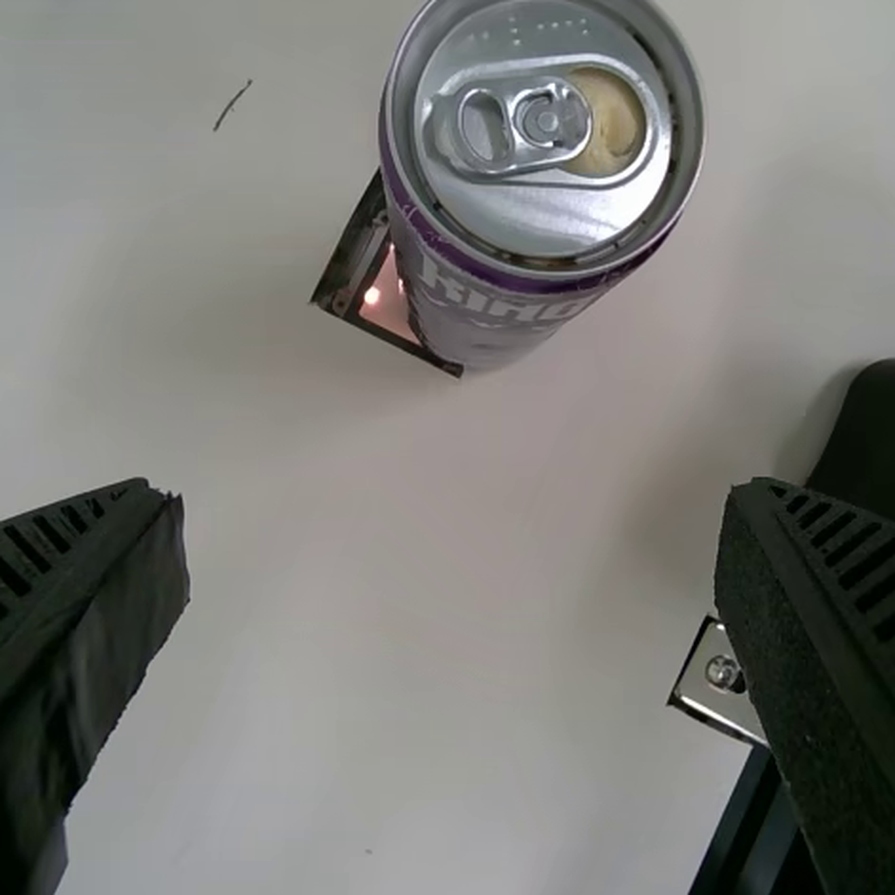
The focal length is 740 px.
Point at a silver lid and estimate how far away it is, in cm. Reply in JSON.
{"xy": [542, 103], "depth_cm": 12.3}
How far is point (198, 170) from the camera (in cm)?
26.2
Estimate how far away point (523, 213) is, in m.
0.124
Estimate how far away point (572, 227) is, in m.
0.126
